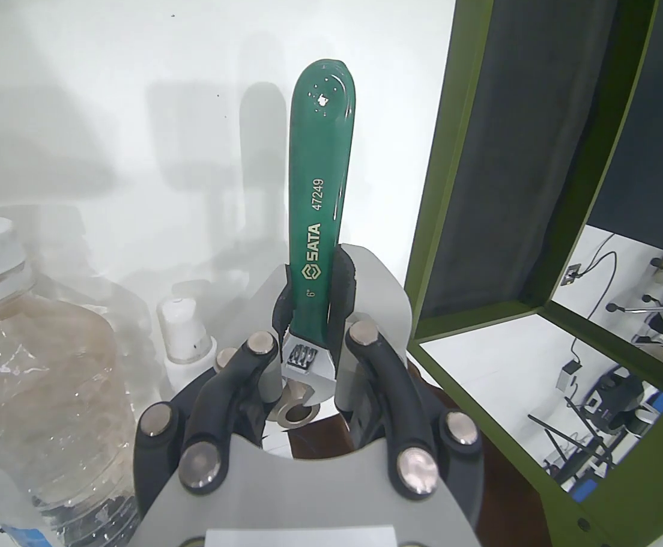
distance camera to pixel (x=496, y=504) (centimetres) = 37.5
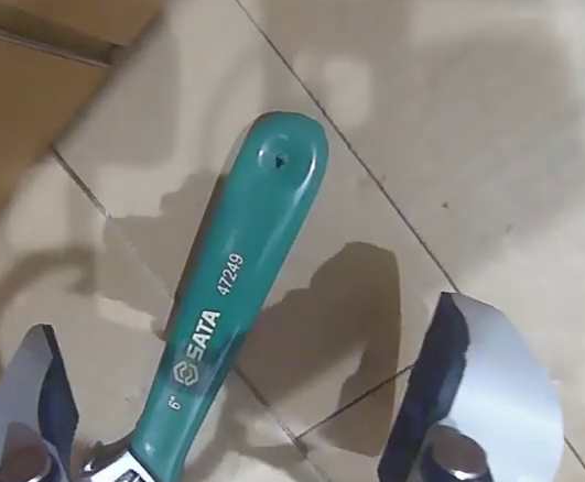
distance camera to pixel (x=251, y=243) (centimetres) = 30.8
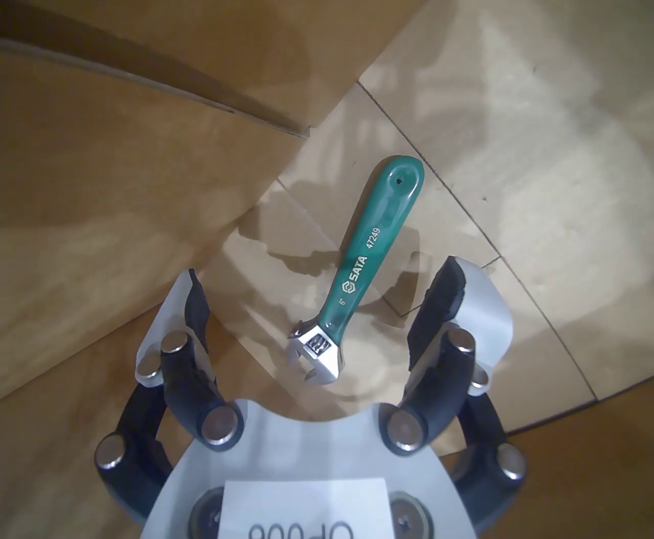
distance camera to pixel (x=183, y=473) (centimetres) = 6.6
